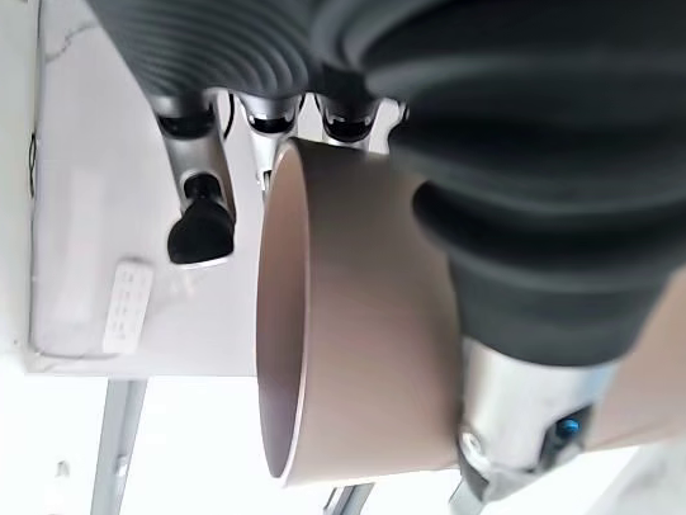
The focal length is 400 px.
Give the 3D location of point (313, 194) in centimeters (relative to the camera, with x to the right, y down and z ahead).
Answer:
(-0.7, -1.5, 9.8)

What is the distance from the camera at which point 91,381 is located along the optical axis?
872 mm

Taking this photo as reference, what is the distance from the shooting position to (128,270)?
78.2 centimetres

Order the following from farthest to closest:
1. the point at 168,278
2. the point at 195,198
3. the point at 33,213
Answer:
the point at 168,278
the point at 33,213
the point at 195,198

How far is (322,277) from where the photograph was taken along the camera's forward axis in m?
0.089

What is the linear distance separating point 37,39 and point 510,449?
830 mm

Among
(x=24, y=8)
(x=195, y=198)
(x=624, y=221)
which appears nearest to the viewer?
(x=624, y=221)

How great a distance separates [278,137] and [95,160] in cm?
72.2

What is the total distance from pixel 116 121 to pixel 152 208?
0.161m

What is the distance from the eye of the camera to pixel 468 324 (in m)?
0.072

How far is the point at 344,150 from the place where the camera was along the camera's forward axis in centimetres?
11.2

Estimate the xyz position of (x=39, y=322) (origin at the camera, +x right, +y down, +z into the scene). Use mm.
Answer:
(-609, 132, 773)

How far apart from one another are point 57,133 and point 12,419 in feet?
1.869

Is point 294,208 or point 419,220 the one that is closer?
point 419,220

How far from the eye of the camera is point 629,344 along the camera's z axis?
64 millimetres

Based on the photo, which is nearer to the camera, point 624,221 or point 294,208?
point 624,221

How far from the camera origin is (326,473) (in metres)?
0.098

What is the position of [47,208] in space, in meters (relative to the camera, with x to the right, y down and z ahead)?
(-0.531, -0.086, 0.710)

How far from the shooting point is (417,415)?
9.2cm

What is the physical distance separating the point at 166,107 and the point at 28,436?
99.2 centimetres

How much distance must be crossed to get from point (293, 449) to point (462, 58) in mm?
87

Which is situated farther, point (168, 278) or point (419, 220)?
point (168, 278)

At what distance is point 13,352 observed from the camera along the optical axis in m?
0.699
